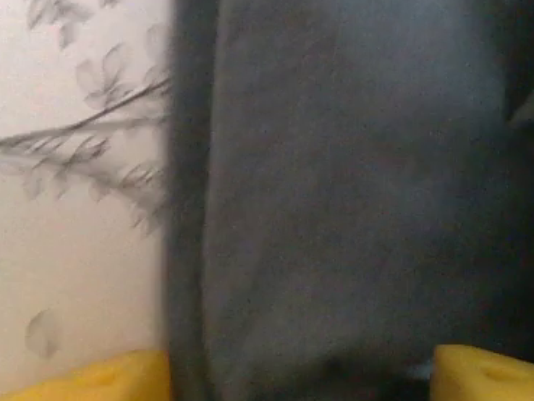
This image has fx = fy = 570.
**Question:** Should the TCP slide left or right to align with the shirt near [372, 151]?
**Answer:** Right.

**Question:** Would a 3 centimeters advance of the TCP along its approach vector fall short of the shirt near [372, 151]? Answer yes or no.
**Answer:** No.

